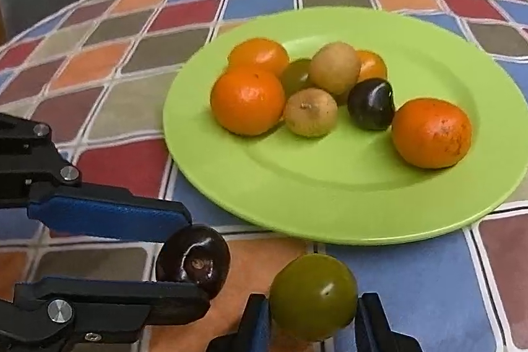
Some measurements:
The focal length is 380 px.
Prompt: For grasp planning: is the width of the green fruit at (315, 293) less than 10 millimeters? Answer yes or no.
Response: No.

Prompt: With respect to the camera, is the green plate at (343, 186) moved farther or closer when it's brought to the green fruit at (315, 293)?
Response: closer

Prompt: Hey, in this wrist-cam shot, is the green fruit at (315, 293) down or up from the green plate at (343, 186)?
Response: down

